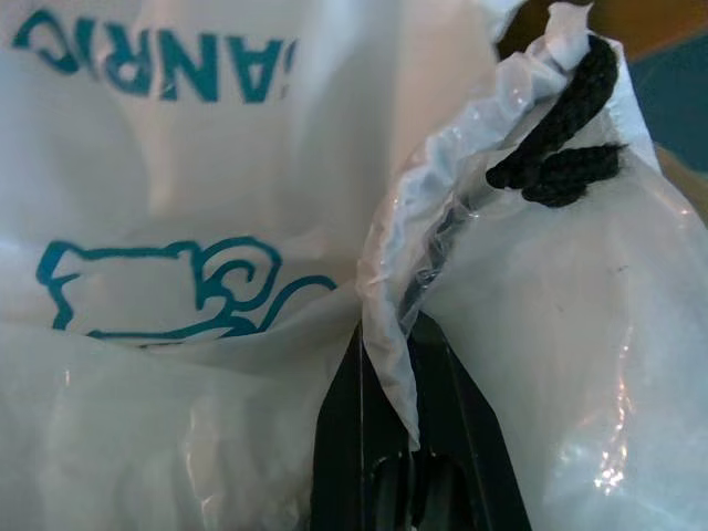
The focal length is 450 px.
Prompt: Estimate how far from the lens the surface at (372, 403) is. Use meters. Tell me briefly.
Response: The surface at (372, 403) has a depth from the camera of 0.070 meters.

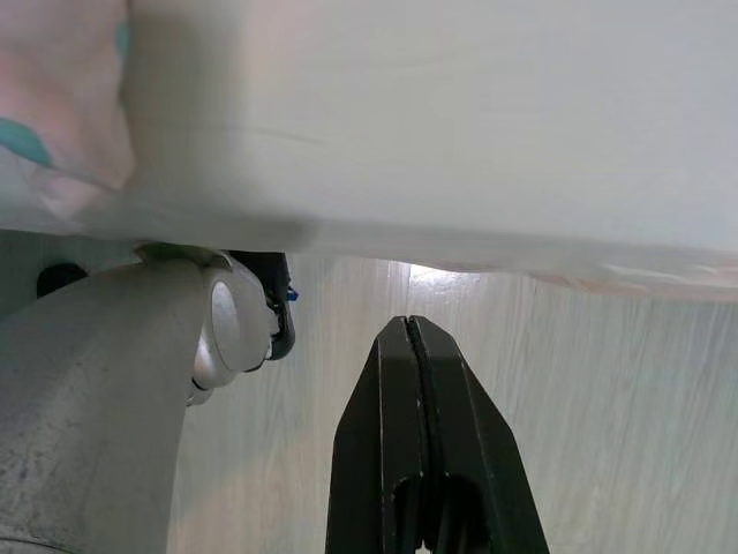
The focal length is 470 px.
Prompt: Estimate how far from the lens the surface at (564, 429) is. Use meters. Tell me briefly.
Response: The surface at (564, 429) has a depth from the camera of 0.713 meters.

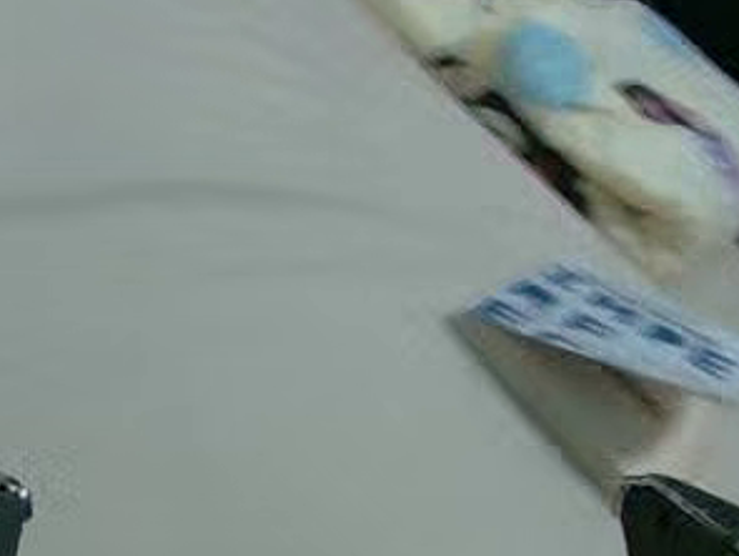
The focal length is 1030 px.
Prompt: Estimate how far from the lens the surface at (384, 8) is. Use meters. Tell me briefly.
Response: The surface at (384, 8) has a depth from the camera of 1.092 meters.

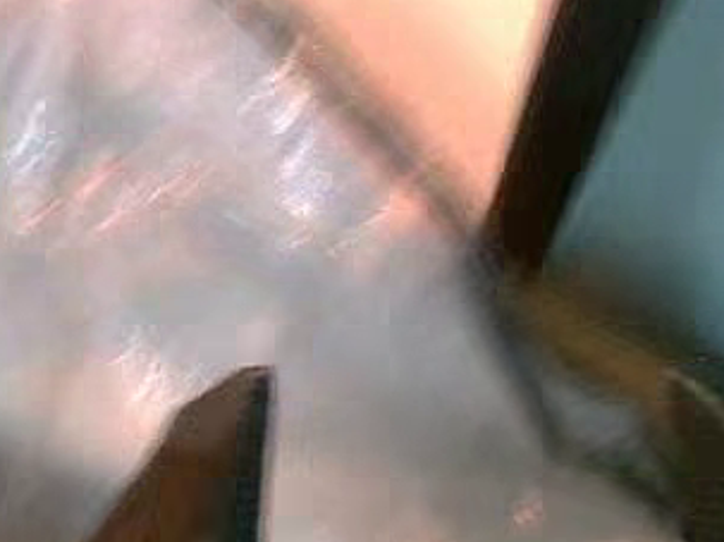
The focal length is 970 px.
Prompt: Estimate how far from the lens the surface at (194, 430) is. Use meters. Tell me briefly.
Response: The surface at (194, 430) has a depth from the camera of 0.094 meters.

